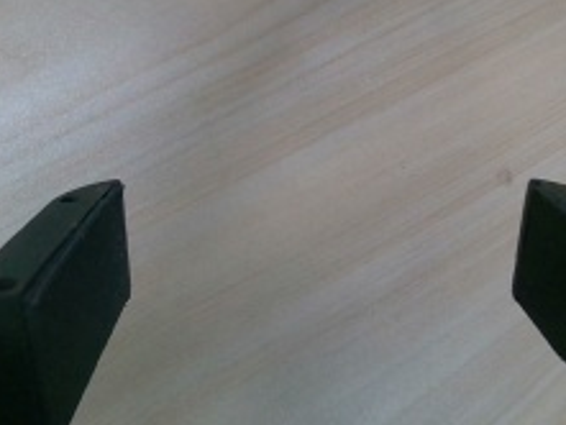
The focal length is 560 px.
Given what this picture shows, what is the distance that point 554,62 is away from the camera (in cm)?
19.6

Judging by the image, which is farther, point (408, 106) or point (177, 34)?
point (408, 106)

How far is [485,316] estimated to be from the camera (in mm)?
180

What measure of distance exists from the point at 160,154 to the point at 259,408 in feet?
0.243

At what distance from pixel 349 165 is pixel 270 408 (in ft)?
0.238

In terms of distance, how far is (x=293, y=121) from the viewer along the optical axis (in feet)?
0.528

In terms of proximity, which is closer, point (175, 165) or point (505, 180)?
point (175, 165)

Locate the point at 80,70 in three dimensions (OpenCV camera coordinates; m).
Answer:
(-0.053, -0.037, 0.142)

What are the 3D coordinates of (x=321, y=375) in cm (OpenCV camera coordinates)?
(1.1, 4.6, 16.1)

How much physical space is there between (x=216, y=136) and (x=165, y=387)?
0.222ft

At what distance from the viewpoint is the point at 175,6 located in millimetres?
151

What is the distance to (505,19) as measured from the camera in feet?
0.621

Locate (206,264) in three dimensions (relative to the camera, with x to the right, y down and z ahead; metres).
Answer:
(-0.021, 0.014, 0.151)

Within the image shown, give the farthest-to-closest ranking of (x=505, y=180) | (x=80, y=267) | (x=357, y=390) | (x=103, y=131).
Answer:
1. (x=505, y=180)
2. (x=357, y=390)
3. (x=103, y=131)
4. (x=80, y=267)

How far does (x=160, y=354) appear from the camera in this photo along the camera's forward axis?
0.479 ft

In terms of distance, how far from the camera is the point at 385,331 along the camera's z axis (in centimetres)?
16.8

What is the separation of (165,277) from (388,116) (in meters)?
0.083

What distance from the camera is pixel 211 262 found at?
15.1 cm

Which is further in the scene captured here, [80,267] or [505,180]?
[505,180]

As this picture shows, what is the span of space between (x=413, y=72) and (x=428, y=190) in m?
0.038

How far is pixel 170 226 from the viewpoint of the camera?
14.8 cm

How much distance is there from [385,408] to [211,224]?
75 mm

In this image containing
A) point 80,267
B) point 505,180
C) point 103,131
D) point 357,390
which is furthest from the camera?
point 505,180
